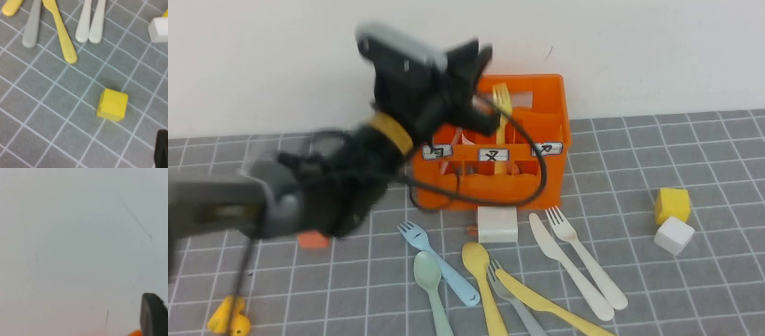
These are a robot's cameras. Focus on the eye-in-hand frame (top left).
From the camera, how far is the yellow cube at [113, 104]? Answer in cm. 30.6 cm
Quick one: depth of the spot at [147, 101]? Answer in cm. 35.6 cm
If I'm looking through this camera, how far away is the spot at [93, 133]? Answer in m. 0.324 m
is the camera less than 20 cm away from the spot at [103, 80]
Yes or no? no
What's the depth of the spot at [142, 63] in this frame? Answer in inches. 14.9 in
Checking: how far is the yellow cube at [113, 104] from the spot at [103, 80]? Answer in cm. 6.2 cm
